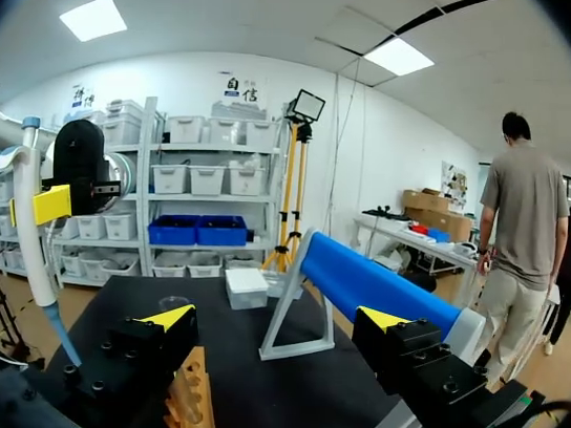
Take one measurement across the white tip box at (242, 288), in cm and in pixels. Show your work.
Actual size ~ 11.0 cm
Opposite edges: (226, 290), (267, 287)
Size in the image = sqrt((267 - 226)**2 + (290 - 287)**2) = 41 px
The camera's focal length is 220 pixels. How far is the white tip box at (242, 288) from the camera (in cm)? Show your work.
Distance from the camera = focal length * actual size / size in the image = 220 * 11.0 / 41 = 59.0 cm
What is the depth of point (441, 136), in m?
3.041
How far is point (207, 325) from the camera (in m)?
0.484
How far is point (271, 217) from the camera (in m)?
2.318
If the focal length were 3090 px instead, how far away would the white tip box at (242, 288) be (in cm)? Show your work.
Distance from the camera = focal length * actual size / size in the image = 3090 * 11.0 / 41 = 829.0 cm
